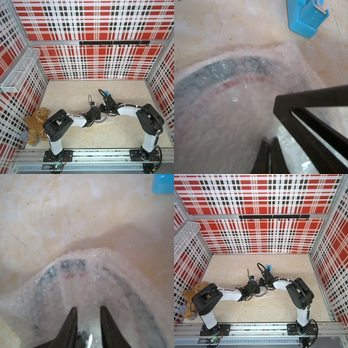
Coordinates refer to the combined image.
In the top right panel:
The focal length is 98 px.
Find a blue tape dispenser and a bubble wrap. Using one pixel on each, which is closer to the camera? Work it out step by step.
Blue tape dispenser: pixel (307, 19), depth ≈ 15.1 cm
Bubble wrap: pixel (218, 128), depth ≈ 8.6 cm
Compare the depths: 8.6 < 15.1
Answer: bubble wrap
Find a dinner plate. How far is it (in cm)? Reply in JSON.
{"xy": [218, 71], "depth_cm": 9.2}
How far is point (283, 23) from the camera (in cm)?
15.6
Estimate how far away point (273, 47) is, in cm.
13.1
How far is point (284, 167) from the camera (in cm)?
6.1
